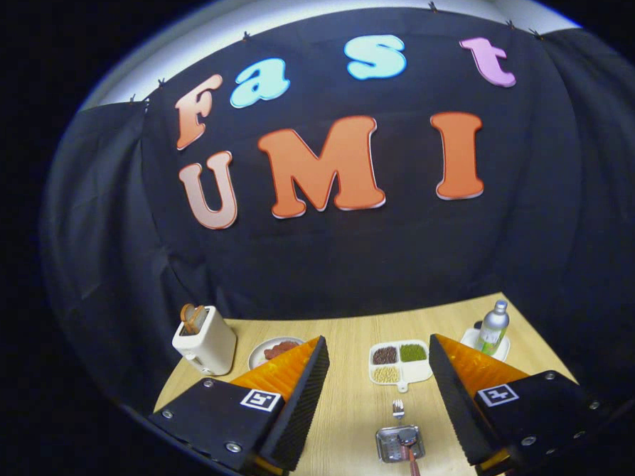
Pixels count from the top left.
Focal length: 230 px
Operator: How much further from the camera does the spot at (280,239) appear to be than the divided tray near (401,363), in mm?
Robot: 340 mm
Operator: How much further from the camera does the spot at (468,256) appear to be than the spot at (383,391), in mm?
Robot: 246 mm
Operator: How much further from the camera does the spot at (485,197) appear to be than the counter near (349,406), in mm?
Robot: 179 mm
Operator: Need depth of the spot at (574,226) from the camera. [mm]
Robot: 438 mm
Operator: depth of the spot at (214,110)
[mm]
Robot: 647 mm
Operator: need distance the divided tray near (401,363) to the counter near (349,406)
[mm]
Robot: 176 mm
